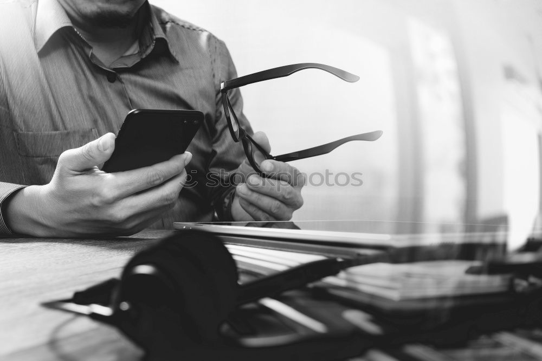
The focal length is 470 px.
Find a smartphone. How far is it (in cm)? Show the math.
Position in the image: (153, 137)
Opposite edges: (102, 167), (202, 113)
Apparent size = sqrt((202 - 102)**2 + (167 - 113)**2) = 114 px
Actual size ~ 12.8 cm
Depth = focal length * actual size / apparent size = 470 * 12.8 / 114 = 52.8 cm
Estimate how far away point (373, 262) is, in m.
0.285
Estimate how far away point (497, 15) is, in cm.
41.0
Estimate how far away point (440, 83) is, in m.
0.429
